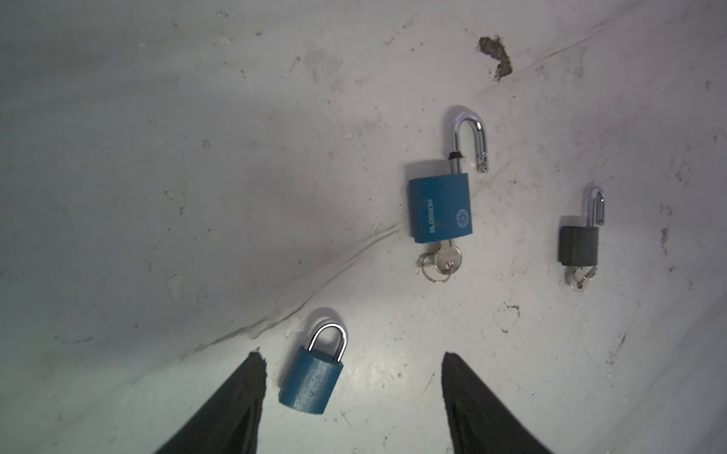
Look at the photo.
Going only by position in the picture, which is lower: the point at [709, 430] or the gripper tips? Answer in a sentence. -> In the picture, the point at [709, 430] appears lower than the gripper tips.
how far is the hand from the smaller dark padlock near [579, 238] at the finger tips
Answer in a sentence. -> The gap from the gripper tips to the smaller dark padlock near [579, 238] is around 19.7 centimetres.
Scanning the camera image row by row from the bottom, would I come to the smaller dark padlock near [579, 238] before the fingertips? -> No.
